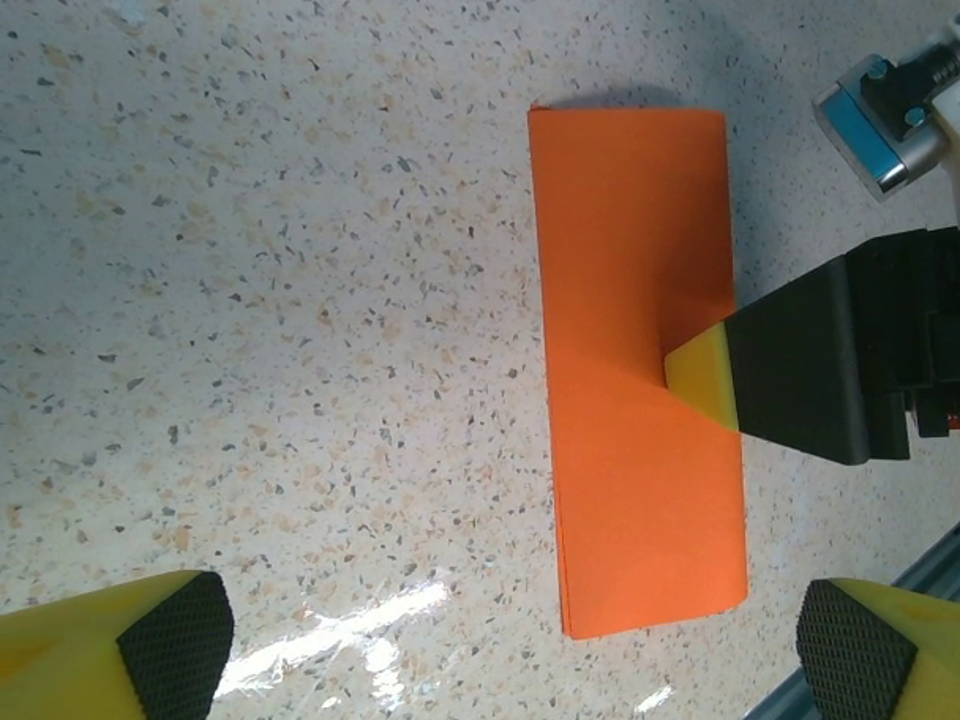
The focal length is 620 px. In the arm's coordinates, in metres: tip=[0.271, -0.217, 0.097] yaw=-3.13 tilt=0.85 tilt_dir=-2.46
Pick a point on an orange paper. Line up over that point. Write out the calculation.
Orange paper: pixel (629, 182)
Where the gripper would land: (291, 512)
Offset right in the image ≈ 0.117 m
Offset up in the image ≈ 0.108 m
Image right, in the arm's axes = (cos(yaw), sin(yaw)) = (cos(-3.13), sin(-3.13)) = (-1.000, -0.012)
Image up, in the arm's axes = (-sin(yaw), cos(yaw)) = (0.012, -1.000)
Move = offset right · image right + offset up · image up = 0.117 · (-1.000, -0.012) + 0.108 · (0.012, -1.000) = (-0.116, -0.109) m
New position = tip + move = (0.271, -0.217) + (-0.116, -0.109) = (0.155, -0.326) m
Length of the move = √((-0.116)² + (-0.109)²) = 0.159 m
Lined up before the move (within 0.02 m)? 0.159 ≥ 0.02, so no
